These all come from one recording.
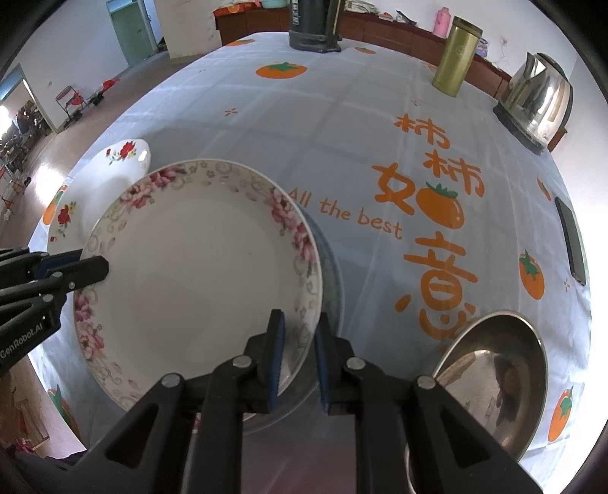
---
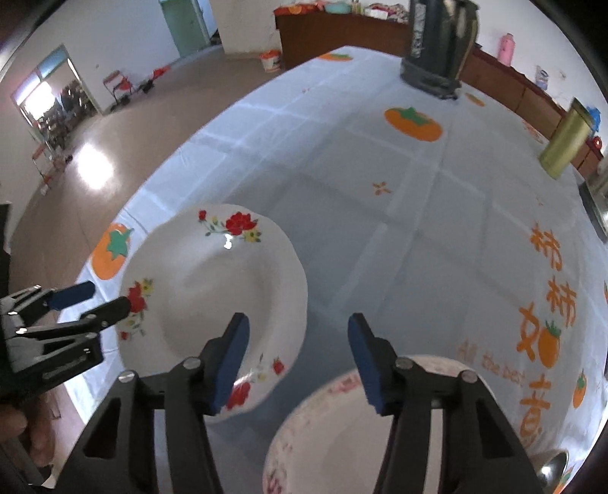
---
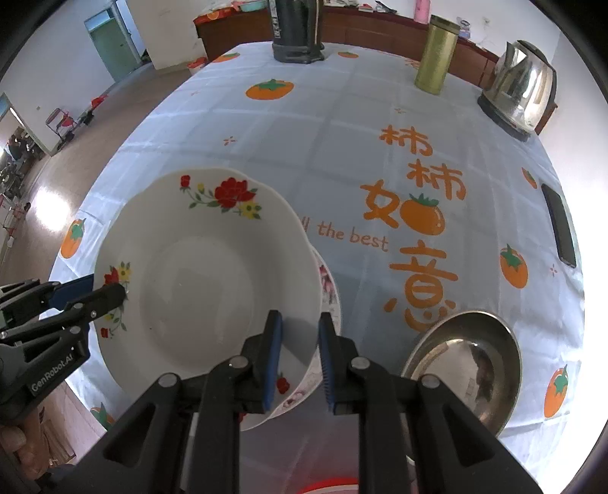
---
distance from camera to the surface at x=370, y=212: 9.3in
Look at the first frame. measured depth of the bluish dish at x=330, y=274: 5.5in
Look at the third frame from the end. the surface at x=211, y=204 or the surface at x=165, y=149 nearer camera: the surface at x=211, y=204
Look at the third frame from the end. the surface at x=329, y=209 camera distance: 7.5in
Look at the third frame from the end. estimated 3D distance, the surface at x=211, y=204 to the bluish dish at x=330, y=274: 3.9in
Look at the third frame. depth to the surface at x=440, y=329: 5.4in
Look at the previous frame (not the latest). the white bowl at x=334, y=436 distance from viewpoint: 5.0in
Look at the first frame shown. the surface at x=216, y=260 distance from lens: 6.0in
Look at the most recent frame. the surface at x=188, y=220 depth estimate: 6.1in
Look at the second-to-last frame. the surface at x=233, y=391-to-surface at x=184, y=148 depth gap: 6.0in
